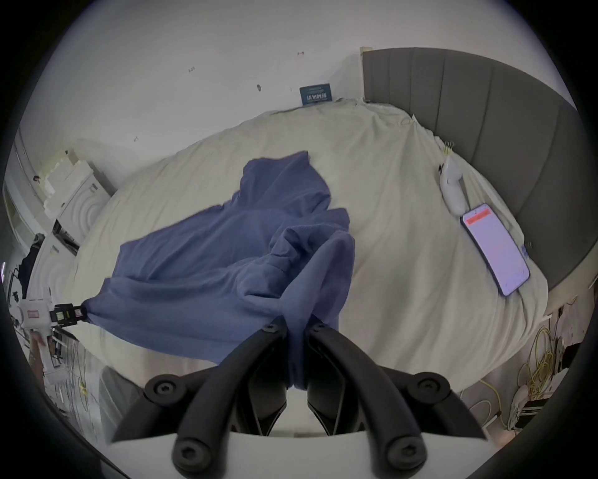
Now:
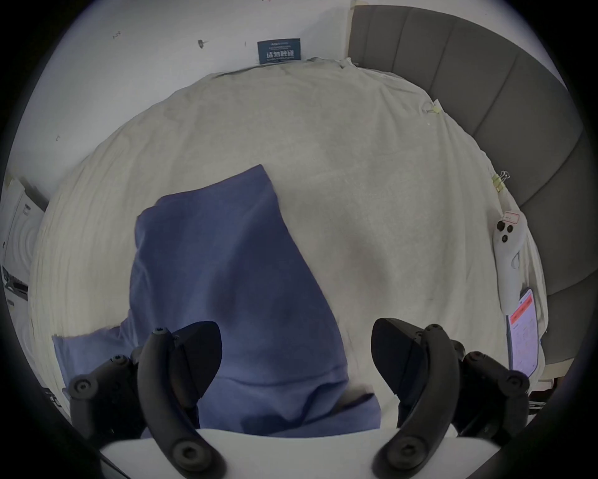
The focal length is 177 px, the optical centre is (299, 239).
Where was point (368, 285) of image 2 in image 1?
[343, 185]
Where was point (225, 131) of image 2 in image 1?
[286, 143]
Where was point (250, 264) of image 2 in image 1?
[296, 180]
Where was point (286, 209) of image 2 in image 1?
[312, 166]
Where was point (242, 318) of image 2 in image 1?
[290, 194]
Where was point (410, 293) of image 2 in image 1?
[364, 188]
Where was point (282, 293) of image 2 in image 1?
[307, 186]
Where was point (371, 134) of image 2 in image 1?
[357, 140]
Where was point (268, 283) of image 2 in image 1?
[302, 184]
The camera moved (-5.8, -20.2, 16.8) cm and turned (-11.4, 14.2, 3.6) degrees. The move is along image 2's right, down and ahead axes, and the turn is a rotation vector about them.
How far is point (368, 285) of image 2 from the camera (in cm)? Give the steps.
In image 1: (343, 185)
Lens distortion: small
Without the rotation = (343, 185) rotated by (11.4, -14.2, -3.6) degrees = (295, 144)
Shift in y = 144 − 285 = -141 px
Pixels from centre = 144 − 239 = -95 px
Depth = (focal length × move down − pixels from centre × move ahead) / shift = (177 × (-20.2) − (-95) × 16.8) / (-141) = (-3575.4 − (-1596)) / (-141) = -1979.4 / (-141) = 14.0 cm
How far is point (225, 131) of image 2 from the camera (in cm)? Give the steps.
In image 1: (286, 143)
Lens distortion: too large to triangulate
Depth by eye ≈ 21.3 cm
